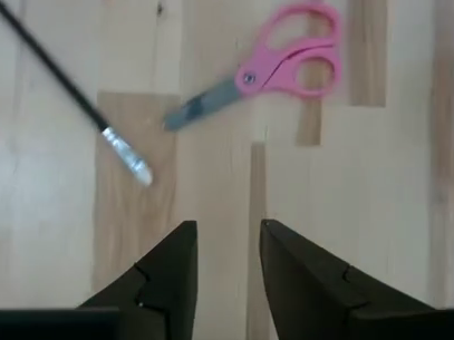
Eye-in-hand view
On the wrist camera, does the arm need to shift up or down to be pointed dead at the thin paintbrush seen at (61,80)?
a) down b) up
b
What's the approach-axis offset to the thin paintbrush seen at (61,80) from the fingertips?
a) 3 cm b) 1 cm c) 11 cm d) 6 cm
c
Quick one: lateral offset from the jaws to the thin paintbrush seen at (61,80)?
a) 9 cm to the left b) 9 cm to the right
a
